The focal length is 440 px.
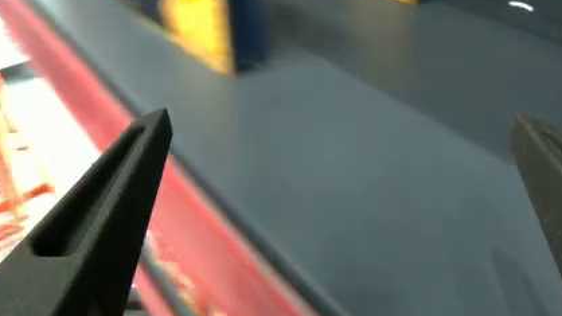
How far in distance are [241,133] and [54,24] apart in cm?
23.6

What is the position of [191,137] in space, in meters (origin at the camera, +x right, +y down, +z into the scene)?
(-0.054, -0.012, 0.273)

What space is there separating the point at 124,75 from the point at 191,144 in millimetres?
97

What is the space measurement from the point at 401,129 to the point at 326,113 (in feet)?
0.16

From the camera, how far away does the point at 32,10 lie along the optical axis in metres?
0.41

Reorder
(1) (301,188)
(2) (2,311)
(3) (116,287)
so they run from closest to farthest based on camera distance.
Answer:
1. (2) (2,311)
2. (3) (116,287)
3. (1) (301,188)

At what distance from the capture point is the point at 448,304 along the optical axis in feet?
0.63

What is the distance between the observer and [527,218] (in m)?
0.22

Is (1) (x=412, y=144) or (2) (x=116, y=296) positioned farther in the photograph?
(1) (x=412, y=144)

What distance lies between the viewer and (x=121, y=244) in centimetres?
9.3

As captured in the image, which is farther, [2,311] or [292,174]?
[292,174]

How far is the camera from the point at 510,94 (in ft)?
0.97

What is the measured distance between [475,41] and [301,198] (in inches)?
8.84

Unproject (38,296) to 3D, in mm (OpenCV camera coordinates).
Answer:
(-37, 21, 72)

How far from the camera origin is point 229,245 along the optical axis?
22.1 centimetres

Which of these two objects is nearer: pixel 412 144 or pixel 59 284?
pixel 59 284

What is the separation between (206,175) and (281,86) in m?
0.09

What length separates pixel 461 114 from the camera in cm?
28.2

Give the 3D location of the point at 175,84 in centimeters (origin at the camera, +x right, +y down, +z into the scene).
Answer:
(-7.4, -5.2, 31.5)

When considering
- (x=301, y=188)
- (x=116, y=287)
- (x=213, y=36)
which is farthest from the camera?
(x=213, y=36)

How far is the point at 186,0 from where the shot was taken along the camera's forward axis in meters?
0.31

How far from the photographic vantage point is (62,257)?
3.29 inches

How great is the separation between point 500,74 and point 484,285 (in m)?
0.18
